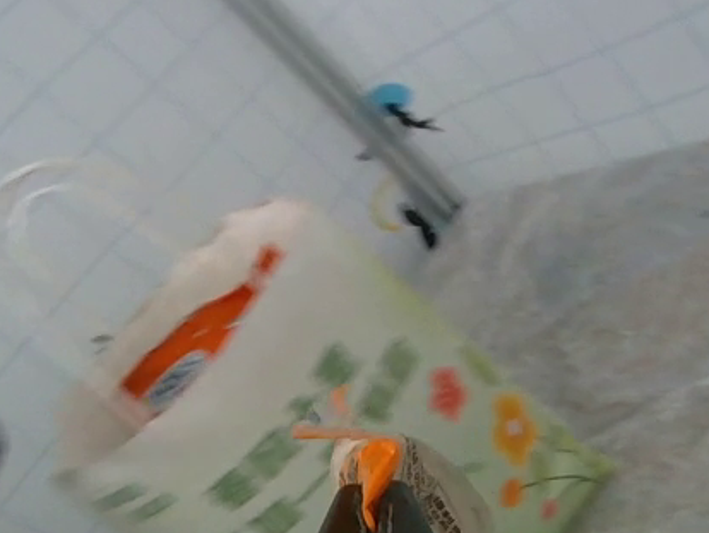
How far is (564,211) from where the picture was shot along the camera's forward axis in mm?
670

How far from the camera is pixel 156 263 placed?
2.427 ft

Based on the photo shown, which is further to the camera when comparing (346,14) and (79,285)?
(346,14)

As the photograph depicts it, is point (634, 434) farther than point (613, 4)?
No

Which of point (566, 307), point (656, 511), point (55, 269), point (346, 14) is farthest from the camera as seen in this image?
point (346, 14)

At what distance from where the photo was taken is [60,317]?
2.260 feet

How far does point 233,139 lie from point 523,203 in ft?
1.126

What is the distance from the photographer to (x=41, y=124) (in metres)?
0.693

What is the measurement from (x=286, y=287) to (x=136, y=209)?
1.603 ft

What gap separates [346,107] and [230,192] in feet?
0.606

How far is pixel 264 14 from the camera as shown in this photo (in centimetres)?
79.1

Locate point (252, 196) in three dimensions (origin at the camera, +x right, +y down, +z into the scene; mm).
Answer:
(-121, -83, 800)

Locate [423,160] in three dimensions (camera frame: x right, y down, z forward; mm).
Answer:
(91, -139, 885)

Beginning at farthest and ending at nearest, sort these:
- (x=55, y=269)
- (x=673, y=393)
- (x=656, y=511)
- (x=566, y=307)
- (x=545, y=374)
(x=55, y=269) > (x=566, y=307) > (x=545, y=374) > (x=673, y=393) > (x=656, y=511)

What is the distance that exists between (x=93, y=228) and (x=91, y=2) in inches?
9.67

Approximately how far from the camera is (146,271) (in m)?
0.734

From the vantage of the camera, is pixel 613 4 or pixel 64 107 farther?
pixel 64 107

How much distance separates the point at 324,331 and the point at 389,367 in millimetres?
41

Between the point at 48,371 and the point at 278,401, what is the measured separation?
0.479 meters

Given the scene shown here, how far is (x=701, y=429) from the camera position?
1.267 ft

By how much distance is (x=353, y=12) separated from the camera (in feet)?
2.433

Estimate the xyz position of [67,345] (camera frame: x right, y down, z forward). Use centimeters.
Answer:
(-29.5, 8.1, 69.0)

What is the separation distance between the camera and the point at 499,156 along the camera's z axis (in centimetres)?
79.7
